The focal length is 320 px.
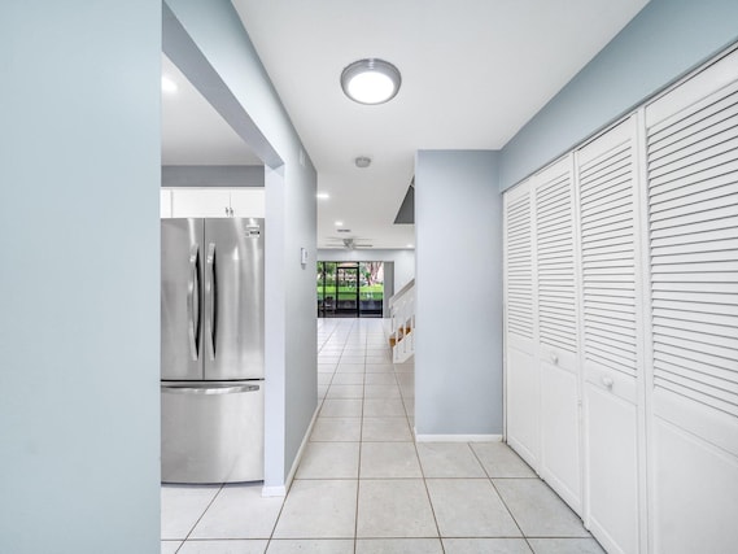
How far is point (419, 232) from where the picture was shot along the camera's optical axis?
2800 mm

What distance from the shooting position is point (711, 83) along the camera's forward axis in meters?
1.11

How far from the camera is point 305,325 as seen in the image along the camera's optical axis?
2778 mm

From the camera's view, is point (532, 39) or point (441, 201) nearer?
point (532, 39)

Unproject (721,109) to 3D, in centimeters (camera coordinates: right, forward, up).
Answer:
(121, 109, 58)

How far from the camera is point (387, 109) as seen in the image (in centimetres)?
212

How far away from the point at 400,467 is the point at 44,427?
2.35m

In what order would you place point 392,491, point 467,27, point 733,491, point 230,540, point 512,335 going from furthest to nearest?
1. point 512,335
2. point 392,491
3. point 230,540
4. point 467,27
5. point 733,491

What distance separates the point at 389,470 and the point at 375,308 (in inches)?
425

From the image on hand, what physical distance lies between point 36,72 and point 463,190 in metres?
2.69

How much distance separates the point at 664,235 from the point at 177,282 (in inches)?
108

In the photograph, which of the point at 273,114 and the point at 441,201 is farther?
the point at 441,201

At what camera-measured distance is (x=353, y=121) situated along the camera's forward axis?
2271 mm

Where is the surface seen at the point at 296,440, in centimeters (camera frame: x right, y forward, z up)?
(-55, 245, -124)

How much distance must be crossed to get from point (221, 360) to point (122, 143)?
6.09ft

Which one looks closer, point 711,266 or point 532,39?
point 711,266

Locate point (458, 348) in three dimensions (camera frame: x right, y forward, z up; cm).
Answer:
(78, 279, -62)

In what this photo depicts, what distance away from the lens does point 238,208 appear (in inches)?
109

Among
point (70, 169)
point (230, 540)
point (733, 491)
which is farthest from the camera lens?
point (230, 540)

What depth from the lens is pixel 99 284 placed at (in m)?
0.66

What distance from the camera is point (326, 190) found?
406 centimetres

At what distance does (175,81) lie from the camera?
5.77 feet

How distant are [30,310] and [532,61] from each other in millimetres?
2155
